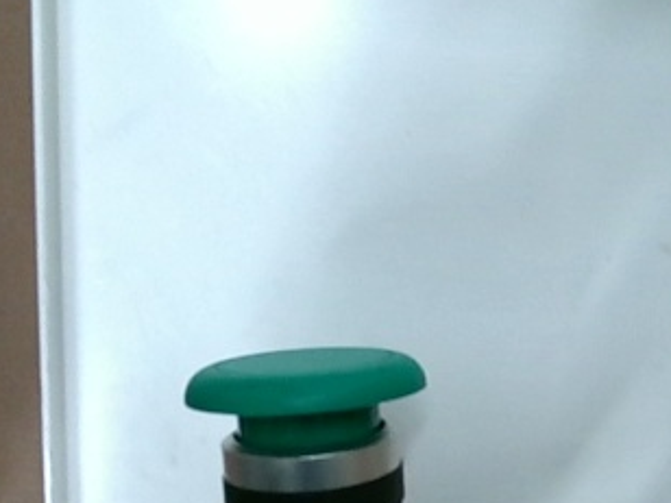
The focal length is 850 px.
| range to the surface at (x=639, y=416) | 18.3 cm. |
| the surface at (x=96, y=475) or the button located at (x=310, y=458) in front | The button located at (x=310, y=458). |
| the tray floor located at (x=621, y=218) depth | 17.9 cm. |
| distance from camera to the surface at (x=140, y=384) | 18.8 cm. |
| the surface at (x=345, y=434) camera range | 13.3 cm. |
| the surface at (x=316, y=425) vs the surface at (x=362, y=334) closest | The surface at (x=316, y=425). |
